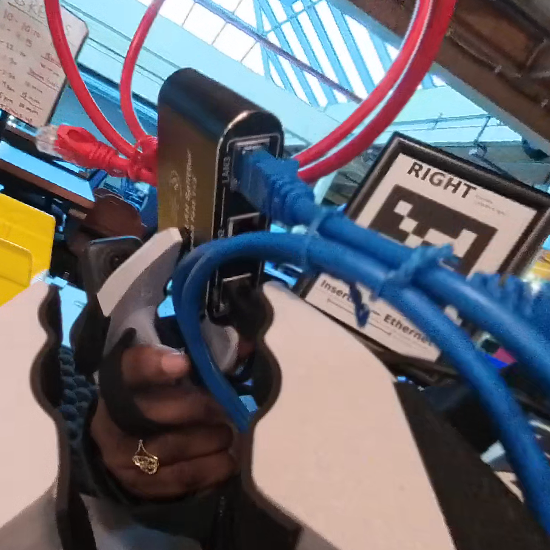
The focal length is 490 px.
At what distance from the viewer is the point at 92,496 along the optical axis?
0.26 meters

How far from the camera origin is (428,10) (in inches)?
6.69

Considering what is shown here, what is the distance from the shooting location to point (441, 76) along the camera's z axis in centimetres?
493.6

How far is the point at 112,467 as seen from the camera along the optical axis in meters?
0.22

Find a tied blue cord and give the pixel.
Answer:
(365, 263)

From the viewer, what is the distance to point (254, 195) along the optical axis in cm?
14.4

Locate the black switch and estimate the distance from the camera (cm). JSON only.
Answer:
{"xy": [198, 169], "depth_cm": 15.8}

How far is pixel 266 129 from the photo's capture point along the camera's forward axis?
14.8 centimetres

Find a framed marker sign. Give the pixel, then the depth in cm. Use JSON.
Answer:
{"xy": [441, 220], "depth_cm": 79.1}

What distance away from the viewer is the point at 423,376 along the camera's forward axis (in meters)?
0.74
